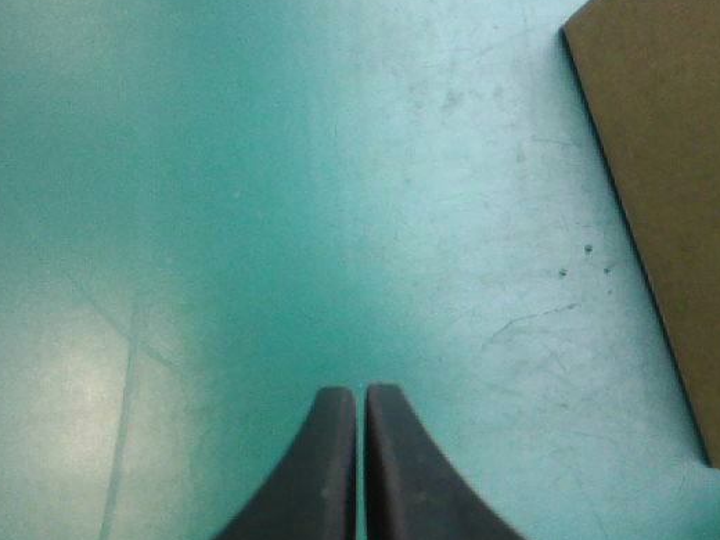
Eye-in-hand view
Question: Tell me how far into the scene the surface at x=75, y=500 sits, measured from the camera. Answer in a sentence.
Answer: The camera is 26.1 centimetres from the surface at x=75, y=500.

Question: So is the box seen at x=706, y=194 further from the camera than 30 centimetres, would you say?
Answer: No.

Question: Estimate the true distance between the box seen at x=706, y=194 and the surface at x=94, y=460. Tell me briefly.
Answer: Best guess: 23.4 centimetres.

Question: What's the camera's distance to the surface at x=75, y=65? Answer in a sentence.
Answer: It's roughly 26.9 centimetres from the lens.

